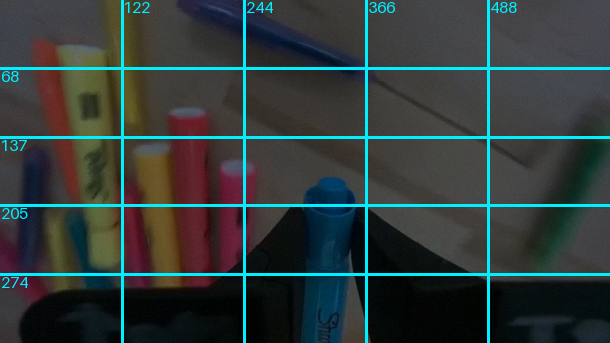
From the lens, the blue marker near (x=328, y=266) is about 10 cm away.
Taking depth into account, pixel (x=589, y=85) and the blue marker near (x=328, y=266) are 15 cm apart.
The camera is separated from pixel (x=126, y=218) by 17 cm.
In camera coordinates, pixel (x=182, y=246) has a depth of 18 cm.
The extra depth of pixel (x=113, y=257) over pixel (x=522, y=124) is 3 cm.
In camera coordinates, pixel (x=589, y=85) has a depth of 14 cm.
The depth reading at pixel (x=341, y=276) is 10 cm.
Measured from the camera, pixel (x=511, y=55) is 14 cm away.
